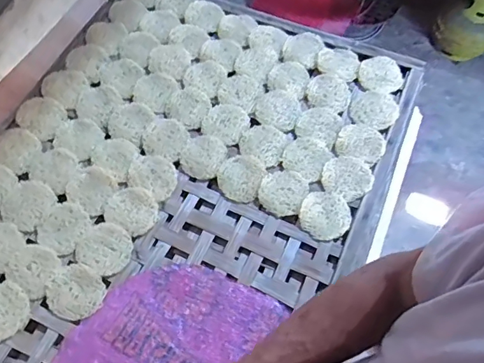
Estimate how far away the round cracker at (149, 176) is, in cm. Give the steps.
Opposite edges: (131, 163), (175, 188)
Physical span ≈ 8.2 cm
Apparent span = √((175 - 131)² + (188 - 163)²) = 51 px
Focal length ≈ 460 px
Distance from the camera = focal length · physical span / apparent span = 460 · 8.2 / 51 = 74.0 cm
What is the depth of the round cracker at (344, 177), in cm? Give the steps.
Opposite edges: (320, 179), (374, 179)
Physical span ≈ 8.6 cm
Apparent span = 374 - 320 = 54 px
Distance from the camera = focal length · physical span / apparent span = 460 · 8.6 / 54 = 73.3 cm
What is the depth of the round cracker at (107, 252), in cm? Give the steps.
Opposite edges: (83, 235), (129, 261)
Physical span ≈ 7.8 cm
Apparent span = √((129 - 83)² + (261 - 235)²) = 53 px
Distance from the camera = focal length · physical span / apparent span = 460 · 7.8 / 53 = 67.7 cm
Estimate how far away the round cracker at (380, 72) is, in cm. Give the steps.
Opposite edges: (357, 75), (402, 75)
Physical span ≈ 8.1 cm
Apparent span = 402 - 357 = 45 px
Distance from the camera = focal length · physical span / apparent span = 460 · 8.1 / 45 = 82.8 cm
